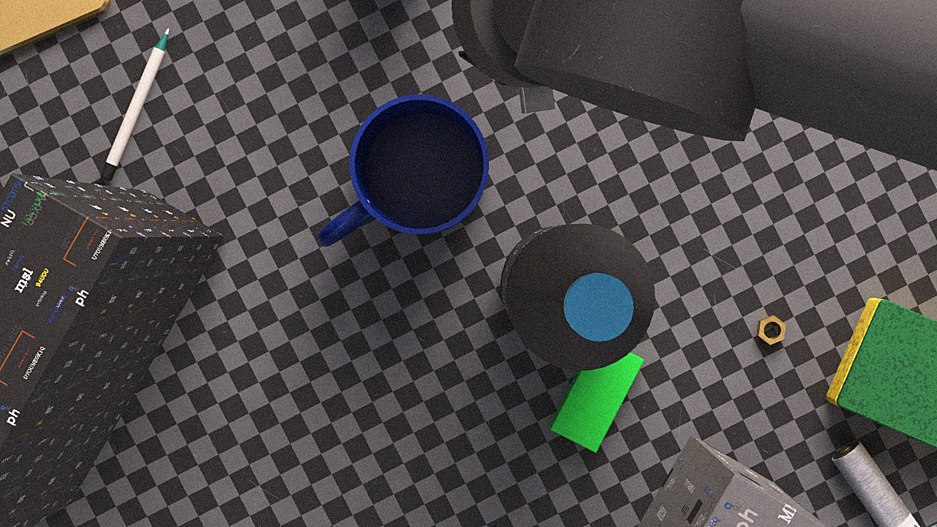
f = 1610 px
How far away from the viewer does the nut at pixel (779, 333) sit, in cm? Answer in a sentence.
I'd say 100.6 centimeters.

Is the spot at (51, 275) nearer to the point the photo was taken from than the spot at (516, 335)? Write 1 for yes and 0 for no.
1

Range to the pen at pixel (135, 108), in cm? Answer in a sentence.
The pen at pixel (135, 108) sits about 100.3 centimeters away.

depth of the mug at pixel (413, 168)
Use cm. Answer in a sentence.
Its depth is about 100.7 centimeters.

camera to the spot at (894, 331) distance pls
Use cm. Answer in a sentence.
It's 97.8 centimeters away.

What's the z-distance of the block at pixel (595, 402) from the camera, in cm? Answer in a sentence.
The depth is 99.6 centimeters.

In this image, is the spot at (627, 366) over 80 centimeters away from the camera? Write 1 for yes and 0 for no.
1

Estimate depth: the spot at (883, 419). Use cm. Tell me briefly.
Maybe 97.9 centimeters.

